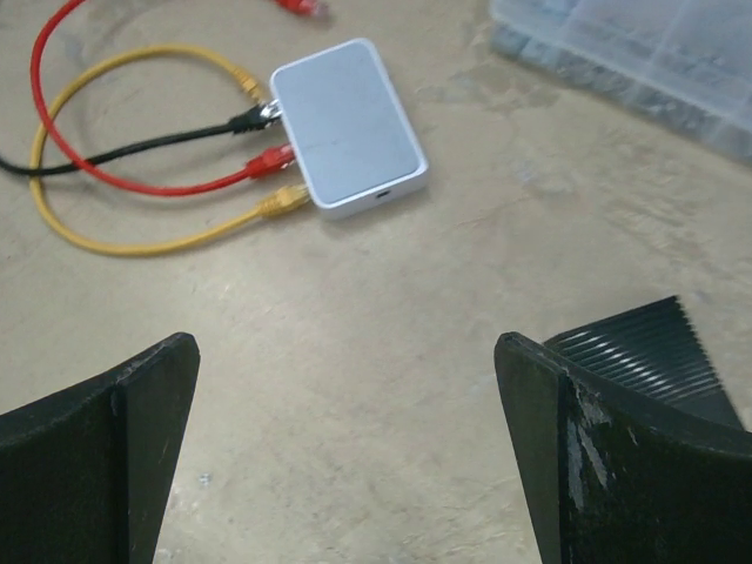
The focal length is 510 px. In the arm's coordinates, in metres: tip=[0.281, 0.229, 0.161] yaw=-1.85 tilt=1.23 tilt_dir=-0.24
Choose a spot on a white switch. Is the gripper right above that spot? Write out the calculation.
White switch: at (350, 123)
Where the gripper would land: (379, 441)
Error right in the image ≈ -0.009 m
Error up in the image ≈ 0.180 m
Image right, in the arm's axes = (cos(yaw), sin(yaw)) = (cos(-1.85), sin(-1.85)) = (-0.276, -0.961)
Image up, in the arm's axes = (-sin(yaw), cos(yaw)) = (0.961, -0.276)
Move = error right × image right + error up × image up = -0.009 × (-0.276, -0.961) + 0.180 × (0.961, -0.276) = (0.175, -0.041) m
Target = tip + move = (0.281, 0.229) + (0.175, -0.041) = (0.456, 0.188) m
Distance to move = √(0.175² + (-0.041)²) = 0.180 m
Lined up (within 0.02 m)? 0.180 ≥ 0.02, so no
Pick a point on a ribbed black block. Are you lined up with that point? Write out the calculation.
Ribbed black block: at (644, 341)
Where the gripper would land: (379, 441)
Error right in the image ≈ 0.135 m
Error up in the image ≈ 0.041 m
Image right, in the arm's axes = (cos(yaw), sin(yaw)) = (cos(-1.85), sin(-1.85)) = (-0.276, -0.961)
Image up, in the arm's axes = (-sin(yaw), cos(yaw)) = (0.961, -0.276)
Move = error right × image right + error up × image up = 0.135 × (-0.276, -0.961) + 0.041 × (0.961, -0.276) = (0.002, -0.141) m
Target = tip + move = (0.281, 0.229) + (0.002, -0.141) = (0.283, 0.088) m
Distance to move = √(0.002² + (-0.141)²) = 0.141 m
Lined up (within 0.02 m)? 0.141 ≥ 0.02, so no
